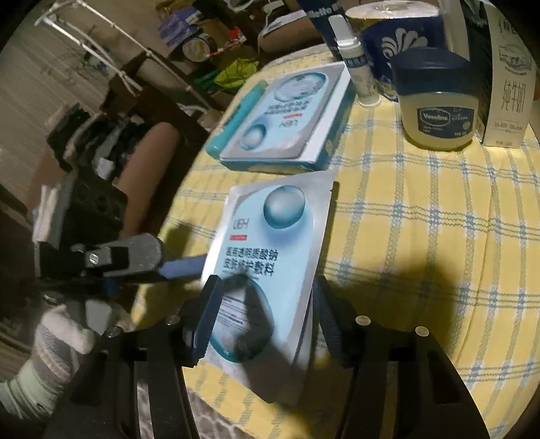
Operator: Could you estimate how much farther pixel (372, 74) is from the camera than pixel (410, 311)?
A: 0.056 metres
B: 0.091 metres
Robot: A
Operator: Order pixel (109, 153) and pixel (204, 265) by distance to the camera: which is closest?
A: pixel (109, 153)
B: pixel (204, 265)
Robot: B
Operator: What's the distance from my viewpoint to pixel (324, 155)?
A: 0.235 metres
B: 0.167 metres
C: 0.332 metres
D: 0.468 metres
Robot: B
